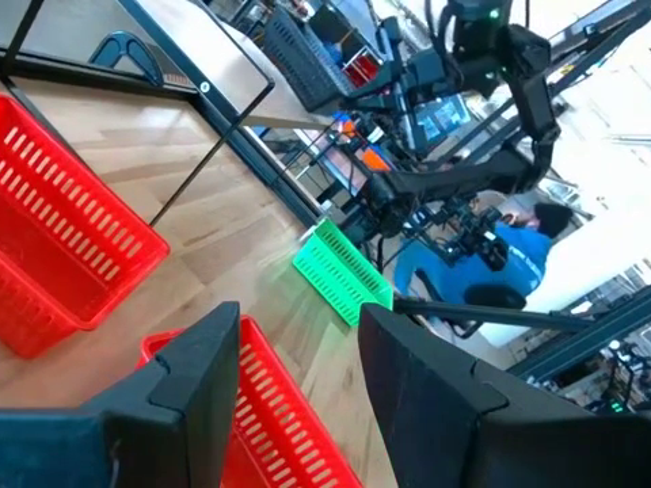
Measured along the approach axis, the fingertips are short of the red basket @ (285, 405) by 155 millimeters.
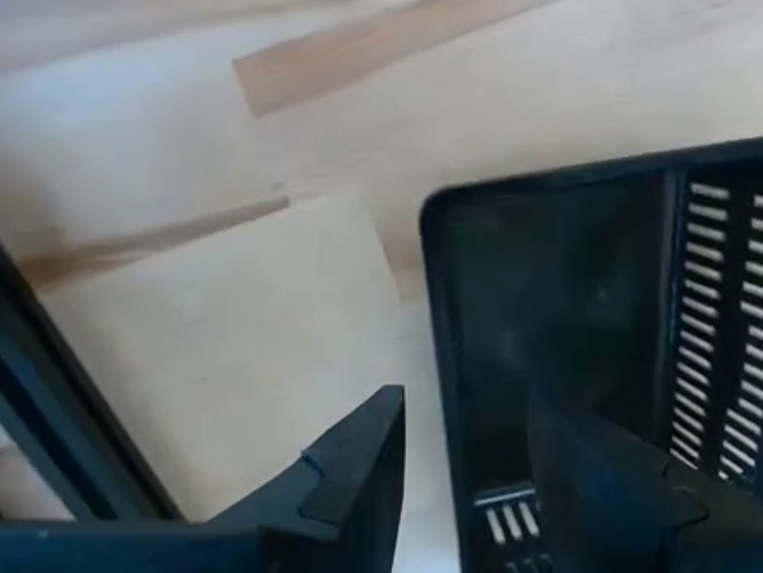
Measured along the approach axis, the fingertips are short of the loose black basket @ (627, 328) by 105 millimeters.
